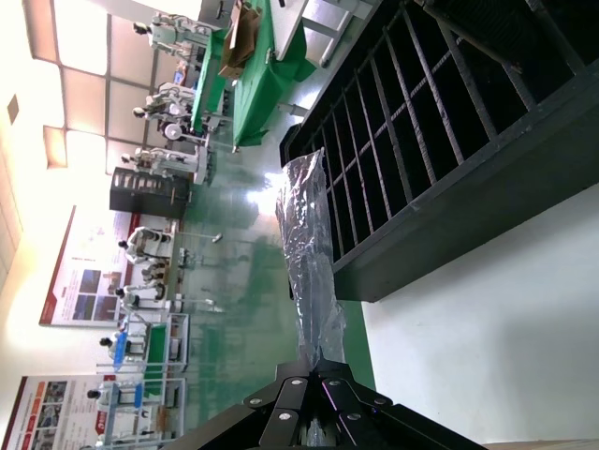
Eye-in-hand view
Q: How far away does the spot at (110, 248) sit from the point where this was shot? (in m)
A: Approximately 8.172 m.
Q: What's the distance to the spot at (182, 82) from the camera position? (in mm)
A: Approximately 6556 mm.
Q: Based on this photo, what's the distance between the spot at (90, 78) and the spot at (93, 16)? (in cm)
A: Approximately 124.6 cm.
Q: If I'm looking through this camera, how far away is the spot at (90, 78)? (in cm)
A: Approximately 674.6 cm.
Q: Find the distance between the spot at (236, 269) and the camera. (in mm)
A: Approximately 4521 mm.
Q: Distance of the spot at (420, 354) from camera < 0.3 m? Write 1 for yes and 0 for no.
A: 0
